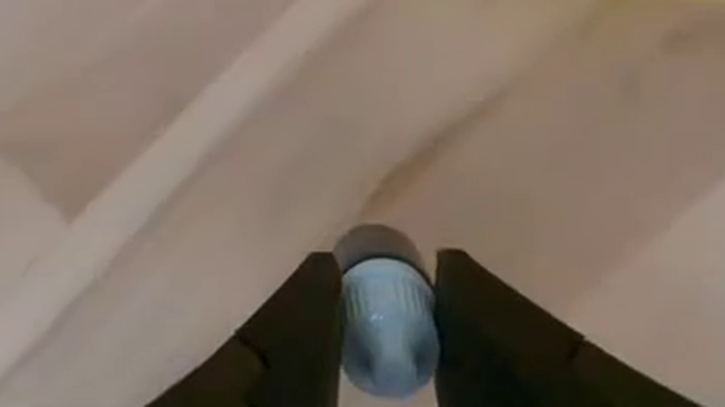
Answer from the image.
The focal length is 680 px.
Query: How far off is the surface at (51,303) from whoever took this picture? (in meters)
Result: 0.153 meters
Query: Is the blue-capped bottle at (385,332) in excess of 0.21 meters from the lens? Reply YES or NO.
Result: NO
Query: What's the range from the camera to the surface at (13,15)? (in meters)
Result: 0.142 meters
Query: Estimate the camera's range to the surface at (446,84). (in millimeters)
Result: 152 millimeters
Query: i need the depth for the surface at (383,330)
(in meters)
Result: 0.093 meters
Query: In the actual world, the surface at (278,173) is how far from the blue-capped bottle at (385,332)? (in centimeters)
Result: 6.8 centimeters
